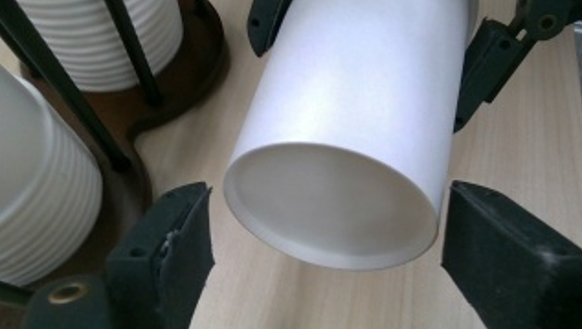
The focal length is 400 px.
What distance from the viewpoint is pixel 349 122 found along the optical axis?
0.08m

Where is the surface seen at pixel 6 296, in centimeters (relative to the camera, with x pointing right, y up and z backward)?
(-9.0, -4.2, -12.3)

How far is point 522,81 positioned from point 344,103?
185 mm

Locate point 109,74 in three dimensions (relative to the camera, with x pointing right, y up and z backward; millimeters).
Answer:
(-86, 43, -191)

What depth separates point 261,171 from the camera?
9.4cm

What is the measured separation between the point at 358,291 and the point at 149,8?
0.506ft

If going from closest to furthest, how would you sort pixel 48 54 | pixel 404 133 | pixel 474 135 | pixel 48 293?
pixel 48 293 < pixel 404 133 < pixel 48 54 < pixel 474 135

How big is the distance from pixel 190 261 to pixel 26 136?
82 mm

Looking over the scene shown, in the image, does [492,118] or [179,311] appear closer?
[179,311]

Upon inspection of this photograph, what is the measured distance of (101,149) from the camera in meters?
0.17

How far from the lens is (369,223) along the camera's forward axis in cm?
10.0

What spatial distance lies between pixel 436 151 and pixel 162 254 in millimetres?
63

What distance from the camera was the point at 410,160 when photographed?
0.273 feet

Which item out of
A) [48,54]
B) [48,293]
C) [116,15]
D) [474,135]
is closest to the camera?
[48,293]

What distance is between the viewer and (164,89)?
202 mm

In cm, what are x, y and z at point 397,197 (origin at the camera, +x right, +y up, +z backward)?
(2.4, -0.7, -8.9)

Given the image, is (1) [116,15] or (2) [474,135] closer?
(1) [116,15]

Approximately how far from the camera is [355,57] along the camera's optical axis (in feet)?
0.30

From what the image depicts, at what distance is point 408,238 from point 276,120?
0.04m

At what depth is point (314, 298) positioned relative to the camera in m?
0.17

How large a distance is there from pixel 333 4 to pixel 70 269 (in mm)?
139

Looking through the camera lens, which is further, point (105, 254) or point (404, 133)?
point (105, 254)

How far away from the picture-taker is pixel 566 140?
0.672 ft
